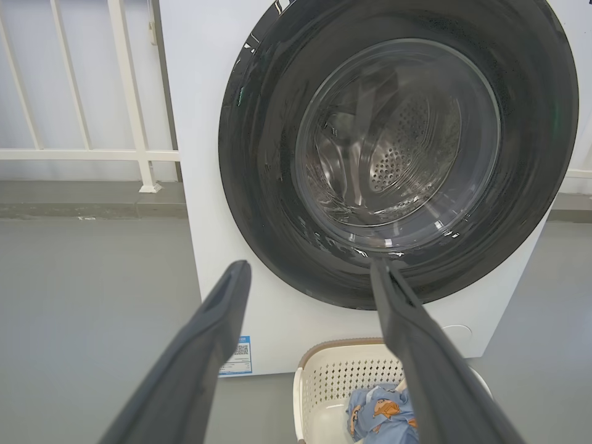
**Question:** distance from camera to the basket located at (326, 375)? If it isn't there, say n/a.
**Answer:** Around 545 mm.

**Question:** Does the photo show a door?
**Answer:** Yes

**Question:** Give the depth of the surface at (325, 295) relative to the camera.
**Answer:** That's 471 mm.

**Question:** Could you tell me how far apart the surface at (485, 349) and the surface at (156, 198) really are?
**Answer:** Around 1140 mm, point to point.

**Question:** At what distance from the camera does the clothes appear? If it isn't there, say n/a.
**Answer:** 459 mm, roughly.

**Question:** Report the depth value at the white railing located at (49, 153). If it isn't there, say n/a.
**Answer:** That's 1170 mm.

